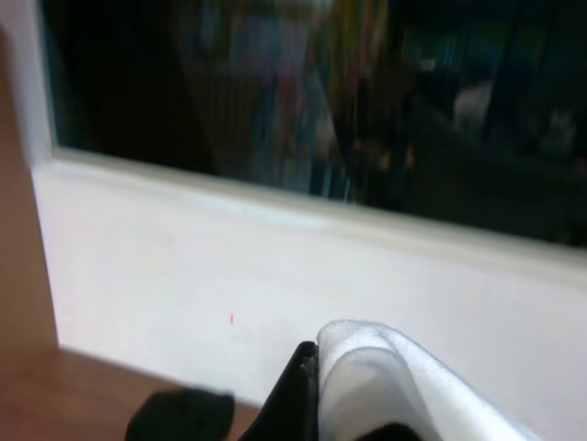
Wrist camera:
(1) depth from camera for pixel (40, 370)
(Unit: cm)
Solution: approx. 73.7 cm
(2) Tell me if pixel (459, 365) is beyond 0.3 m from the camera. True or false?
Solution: true
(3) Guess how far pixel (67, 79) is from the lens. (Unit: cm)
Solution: approx. 61.5 cm
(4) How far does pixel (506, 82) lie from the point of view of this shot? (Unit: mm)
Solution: approx. 449 mm
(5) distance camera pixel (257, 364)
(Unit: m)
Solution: approx. 0.669 m
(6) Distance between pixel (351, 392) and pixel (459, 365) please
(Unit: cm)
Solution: approx. 57.3 cm
